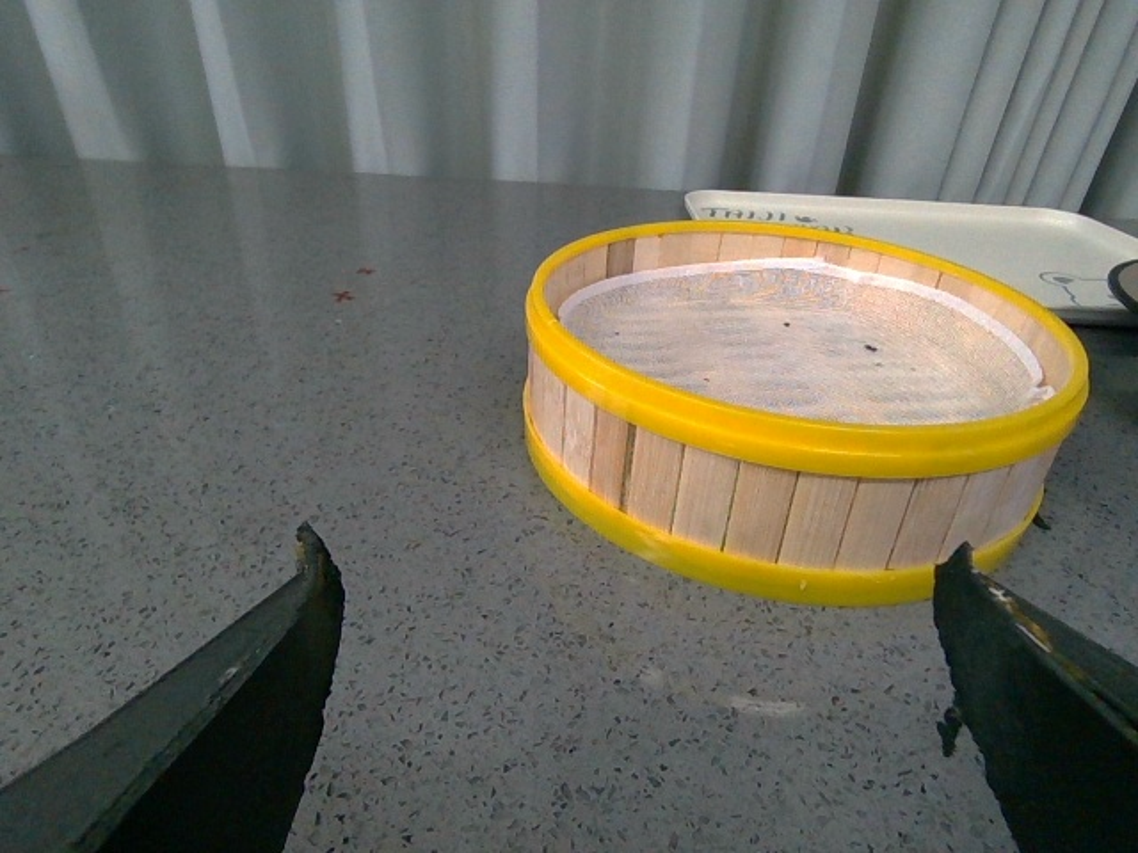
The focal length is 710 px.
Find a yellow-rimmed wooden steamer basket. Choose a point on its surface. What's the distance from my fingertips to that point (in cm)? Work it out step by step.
Where the fingertips would meet: at (630, 586), depth ≈ 10.2 cm
Yellow-rimmed wooden steamer basket: at (749, 498), depth ≈ 21.7 cm
Forward = object depth - fingertip depth = 21.7 - 10.2 = 11.5 cm
Right of the fingertips ≈ 4.7 cm
Down from the fingertips ≈ -0.3 cm
Total distance = √(forward² + right² + down²) = √(11.5² + 4.7² + (-0.3)²) = 12.4 cm
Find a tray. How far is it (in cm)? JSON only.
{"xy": [1057, 256], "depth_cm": 59.4}
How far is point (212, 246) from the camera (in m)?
0.517
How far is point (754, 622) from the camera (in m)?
0.226
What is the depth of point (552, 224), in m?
0.611
